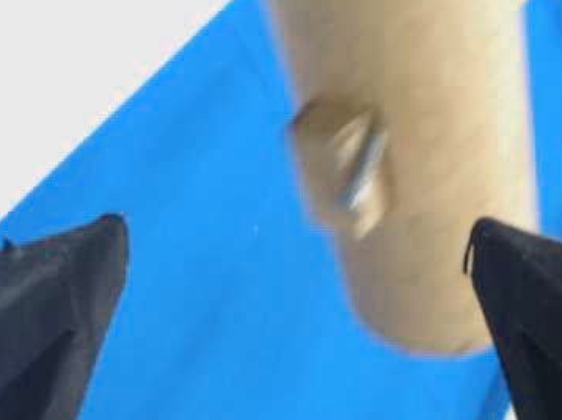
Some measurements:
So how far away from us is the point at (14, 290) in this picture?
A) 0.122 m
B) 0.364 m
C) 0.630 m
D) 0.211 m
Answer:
A
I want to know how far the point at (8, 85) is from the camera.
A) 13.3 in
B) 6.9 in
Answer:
A
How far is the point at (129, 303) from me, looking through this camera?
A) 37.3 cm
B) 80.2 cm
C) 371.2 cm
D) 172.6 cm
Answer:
A
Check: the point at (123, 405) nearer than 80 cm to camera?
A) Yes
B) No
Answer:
A
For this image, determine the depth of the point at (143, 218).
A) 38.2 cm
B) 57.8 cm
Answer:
A
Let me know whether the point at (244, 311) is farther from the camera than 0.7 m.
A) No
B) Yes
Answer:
A
